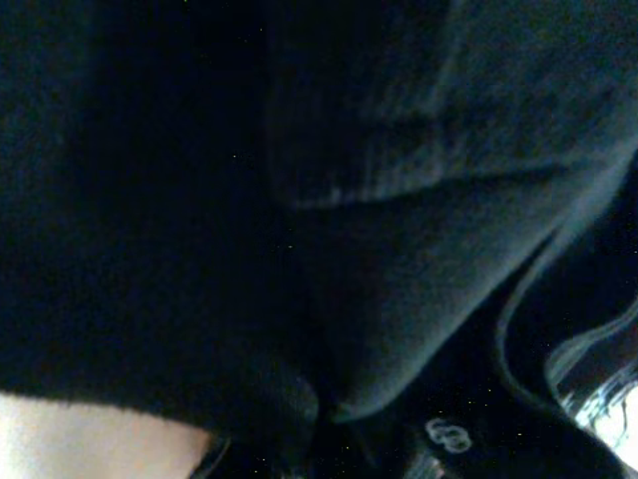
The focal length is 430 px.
How far is it from the spot at 309,172 over to the spot at 561,115? Use cm. Number only.
=> 4.9
Give an estimate of the distance between the spot at 112,56 and the spot at 71,317. Use cm. Number only.
=> 4.5
What is the distance between the camera and the spot at 57,273? Use cm. Number only.
=> 7.3
I'd like the distance from the camera to the spot at 87,190. Use cm. Number only.
=> 7.2
what is distance of the spot at 561,115 to the camera
Use cm. Number only.
=> 8.3
